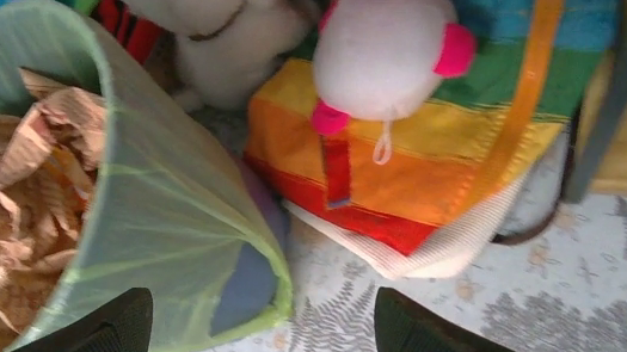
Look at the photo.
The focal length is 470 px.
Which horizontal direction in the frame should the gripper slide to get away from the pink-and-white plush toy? Left
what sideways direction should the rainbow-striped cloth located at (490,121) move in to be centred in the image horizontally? Left
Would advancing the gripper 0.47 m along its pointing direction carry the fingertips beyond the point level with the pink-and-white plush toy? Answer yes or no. Yes
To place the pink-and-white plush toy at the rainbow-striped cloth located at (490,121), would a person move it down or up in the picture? Down
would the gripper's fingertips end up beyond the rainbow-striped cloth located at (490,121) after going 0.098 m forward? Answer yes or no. No
